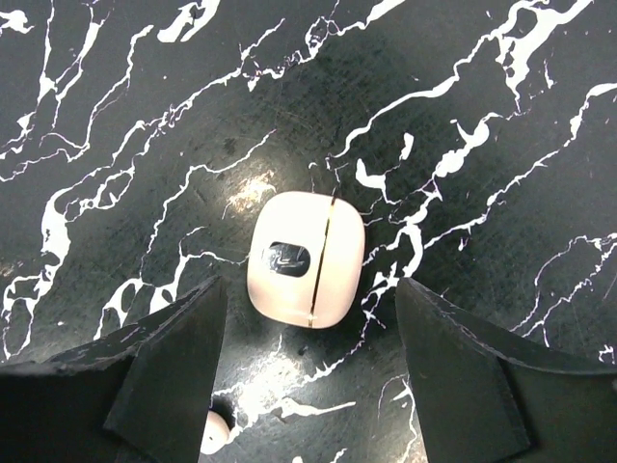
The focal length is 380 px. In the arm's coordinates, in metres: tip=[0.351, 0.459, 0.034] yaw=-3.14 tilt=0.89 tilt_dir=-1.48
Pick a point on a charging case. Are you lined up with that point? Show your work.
Charging case: pixel (308, 258)
Going straight down, the gripper lands at: (307, 284)
Error right in the picture ≈ 0.001 m
Error up in the picture ≈ 0.010 m
Picture right, in the arm's axes = (cos(yaw), sin(yaw)) = (cos(-3.14), sin(-3.14)) = (-1.000, -0.002)
Picture up, in the arm's axes = (-sin(yaw), cos(yaw)) = (0.002, -1.000)
Move = error right × picture right + error up × picture up = 0.001 × (-1.000, -0.002) + 0.010 × (0.002, -1.000) = (-0.001, -0.010) m
Target = tip + move = (0.351, 0.459) + (-0.001, -0.010) = (0.350, 0.449) m
Length of the move = √((-0.001)² + (-0.010)²) = 0.010 m
Lined up (within 0.02 m)? 0.010 < 0.02, so yes
